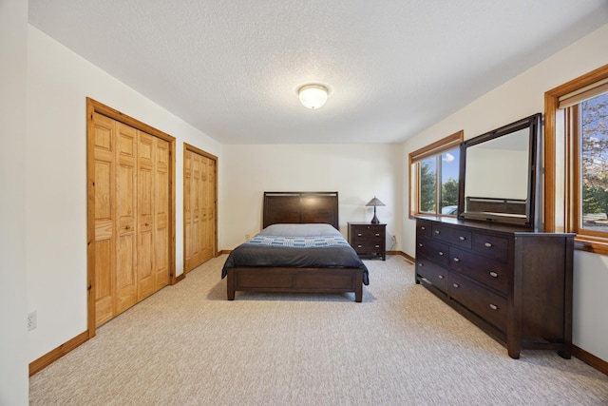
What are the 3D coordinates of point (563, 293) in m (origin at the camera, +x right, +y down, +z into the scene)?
(2.00, 0.70, 1.75)

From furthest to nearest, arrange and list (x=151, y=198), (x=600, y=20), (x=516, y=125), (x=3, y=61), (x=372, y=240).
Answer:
(x=372, y=240), (x=151, y=198), (x=516, y=125), (x=600, y=20), (x=3, y=61)

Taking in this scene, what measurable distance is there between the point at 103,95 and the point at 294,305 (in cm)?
292

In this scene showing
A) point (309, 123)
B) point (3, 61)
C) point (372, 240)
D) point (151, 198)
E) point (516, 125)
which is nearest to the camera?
point (3, 61)

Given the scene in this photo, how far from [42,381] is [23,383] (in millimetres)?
642

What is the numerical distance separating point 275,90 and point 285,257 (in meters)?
1.93

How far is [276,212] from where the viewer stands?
16.2 feet

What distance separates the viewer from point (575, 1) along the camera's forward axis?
140 centimetres

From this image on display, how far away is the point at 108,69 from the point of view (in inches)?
85.0

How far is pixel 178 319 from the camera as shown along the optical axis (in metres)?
2.32

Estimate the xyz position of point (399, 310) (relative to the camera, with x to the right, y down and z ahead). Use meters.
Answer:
(1.07, 1.20, 2.52)

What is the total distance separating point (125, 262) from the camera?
2510 mm

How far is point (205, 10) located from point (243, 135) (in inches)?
115

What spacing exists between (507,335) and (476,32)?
232cm

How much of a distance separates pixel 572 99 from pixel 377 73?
5.08ft

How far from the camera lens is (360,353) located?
183 cm

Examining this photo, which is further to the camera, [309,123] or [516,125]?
[309,123]

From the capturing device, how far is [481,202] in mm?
2707

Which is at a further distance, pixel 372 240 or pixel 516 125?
pixel 372 240

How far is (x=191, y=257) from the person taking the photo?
3.89 m

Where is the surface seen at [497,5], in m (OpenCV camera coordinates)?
(1.21, -1.24, 1.41)

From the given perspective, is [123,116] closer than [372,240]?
Yes

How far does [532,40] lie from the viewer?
5.66 ft
